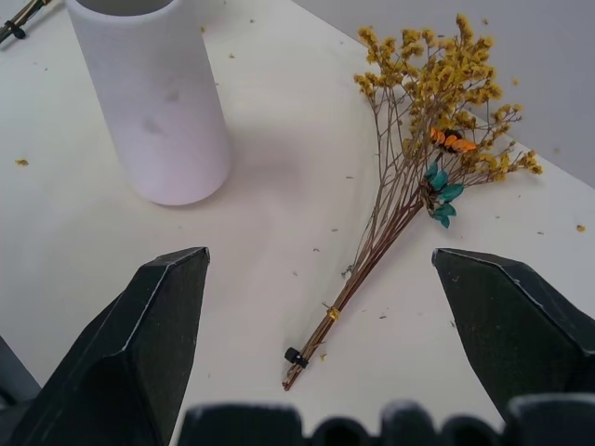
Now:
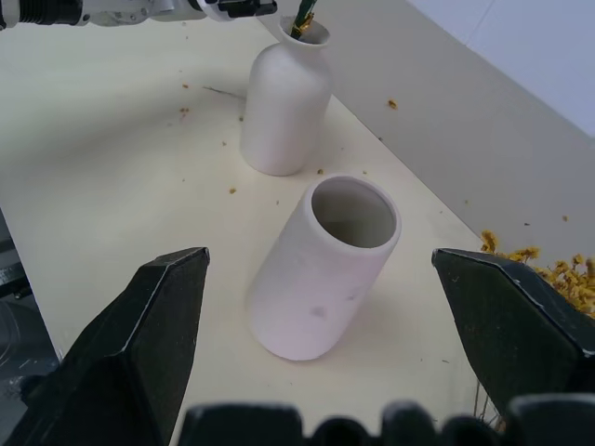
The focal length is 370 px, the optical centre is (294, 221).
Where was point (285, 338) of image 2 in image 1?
[157, 181]
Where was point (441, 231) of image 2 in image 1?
[345, 63]
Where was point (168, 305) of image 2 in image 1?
on the gripper
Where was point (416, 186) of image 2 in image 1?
[317, 25]
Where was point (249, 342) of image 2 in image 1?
[135, 201]
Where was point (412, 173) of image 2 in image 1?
[311, 13]
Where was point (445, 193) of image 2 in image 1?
[350, 26]
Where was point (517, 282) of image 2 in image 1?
on the gripper
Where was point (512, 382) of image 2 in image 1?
on the gripper
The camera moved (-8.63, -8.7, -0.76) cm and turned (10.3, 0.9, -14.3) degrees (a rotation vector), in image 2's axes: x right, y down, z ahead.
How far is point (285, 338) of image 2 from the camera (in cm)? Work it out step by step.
Same point in image 1: (157, 181)
Lens distortion: small
Corrected for the turn = (157, 181) rotated by (-10.3, -0.9, 14.3) degrees = (158, 214)
Shift in x = 158 - 285 = -127 px
Pixels from centre = 158 - 294 = -136 px
Depth = (focal length · move right - pixels from centre · move ahead) / shift = (370 · (-8.63) - (-136) · (-0.76)) / (-127) = (-3193.1 - 103.36) / (-127) = -3296.46 / (-127) = 26.0 cm
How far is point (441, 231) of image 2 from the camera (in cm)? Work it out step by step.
Same point in image 1: (345, 63)
Lens distortion: small
Corrected for the turn = (345, 63) rotated by (-10.3, -0.9, 14.3) degrees = (364, 152)
Shift in y = 152 - 231 = -79 px
Pixels from centre = 152 - 221 = -69 px
Depth = (focal length · move down - pixels from centre · move ahead) / shift = (370 · (-8.7) - (-69) · (-0.76)) / (-79) = (-3219 - 52.44) / (-79) = -3271.44 / (-79) = 41.4 cm
